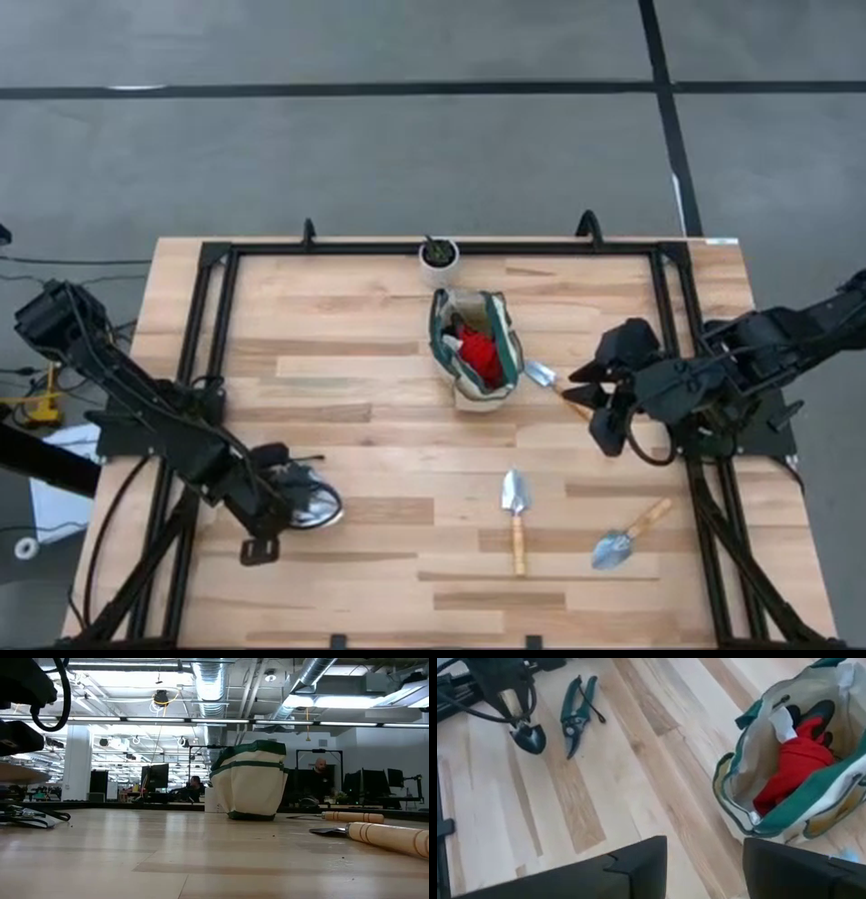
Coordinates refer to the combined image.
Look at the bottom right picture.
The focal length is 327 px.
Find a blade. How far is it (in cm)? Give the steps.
Position in the image: (526, 735)
Edge pixels: (521, 723), (540, 752)
Size in pixels = sqrt((540 - 521)^2 + (752 - 723)^2) = 35 px
Physical size: about 5.0 cm
Depth = focal length * physical size / size in pixels = 327 * 5.0 / 35 = 46.7 cm
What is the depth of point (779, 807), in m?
0.285
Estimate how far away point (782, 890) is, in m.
0.082
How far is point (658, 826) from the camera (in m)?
0.438
